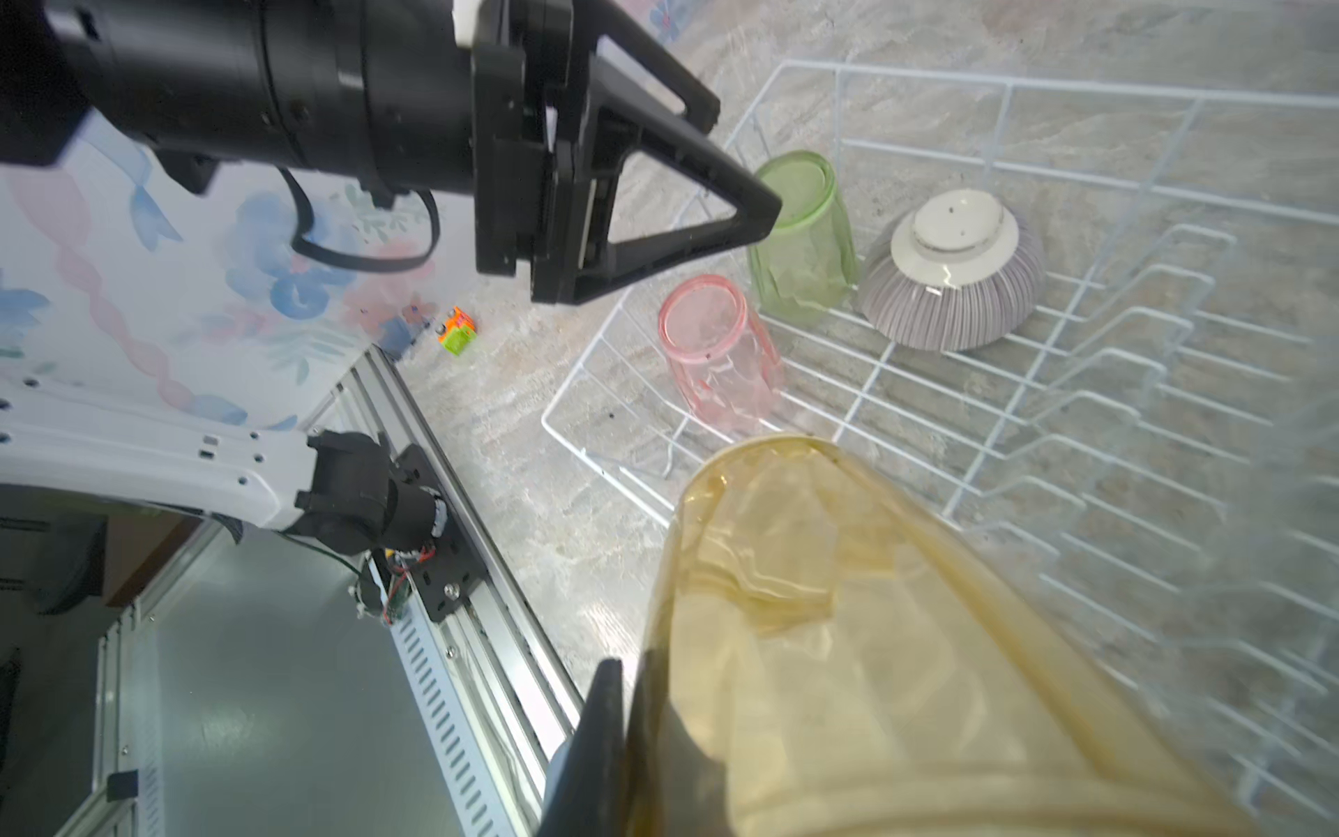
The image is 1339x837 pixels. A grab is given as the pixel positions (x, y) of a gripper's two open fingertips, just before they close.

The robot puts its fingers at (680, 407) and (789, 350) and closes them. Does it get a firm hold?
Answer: No

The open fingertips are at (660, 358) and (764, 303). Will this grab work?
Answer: Yes

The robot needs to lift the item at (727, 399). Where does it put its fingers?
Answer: [[662, 377], [773, 312]]

